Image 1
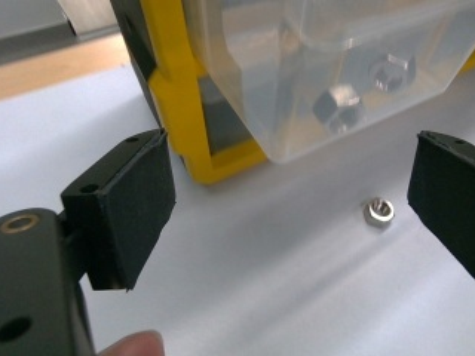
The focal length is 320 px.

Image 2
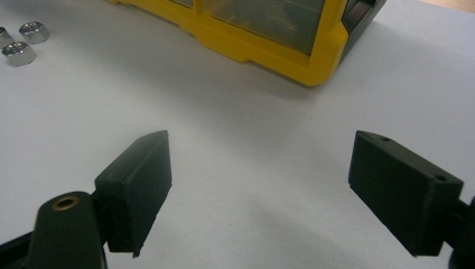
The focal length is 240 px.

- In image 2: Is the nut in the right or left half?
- Left.
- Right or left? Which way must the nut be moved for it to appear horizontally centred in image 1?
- Left.
